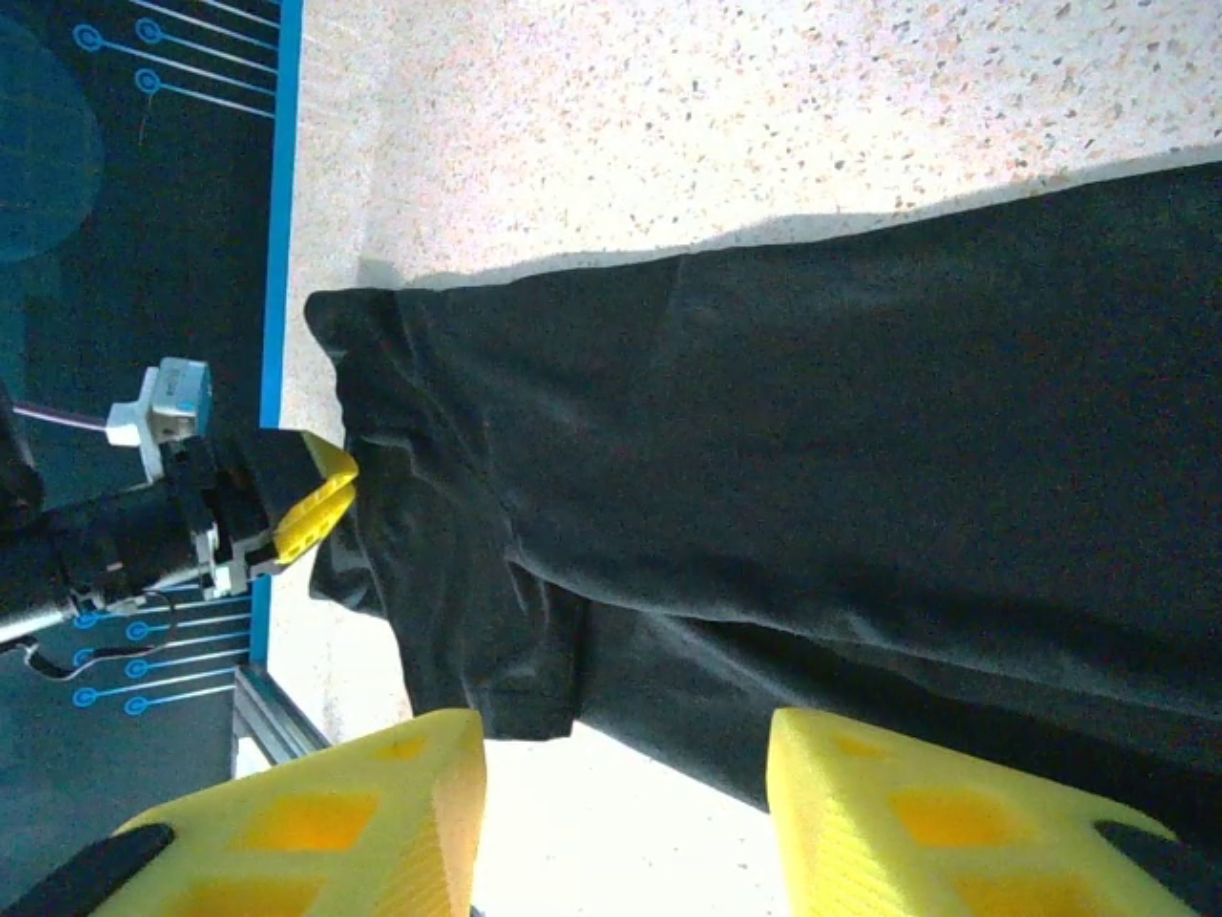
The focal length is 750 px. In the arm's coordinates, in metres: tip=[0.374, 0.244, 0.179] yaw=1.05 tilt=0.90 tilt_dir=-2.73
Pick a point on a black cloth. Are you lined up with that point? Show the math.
Black cloth: at (892, 476)
Going straight down, the gripper lands at: (1035, 600)
Error right in the picture ≈ -0.040 m
Error up in the picture ≈ 0.034 m
Picture right, in the arm's axes = (cos(yaw), sin(yaw)) = (cos(1.05), sin(1.05)) = (0.498, 0.867)
Picture up, in the arm's axes = (-sin(yaw), cos(yaw)) = (-0.867, 0.498)
Move = error right · picture right + error up · picture up = -0.040 · (0.498, 0.867) + 0.034 · (-0.867, 0.498) = (-0.049, -0.018) m
New position = tip + move = (0.374, 0.244) + (-0.049, -0.018) = (0.325, 0.226) m
Length of the move = √((-0.049)² + (-0.018)²) = 0.052 m
Lined up (within 0.02 m)? 0.052 ≥ 0.02, so no
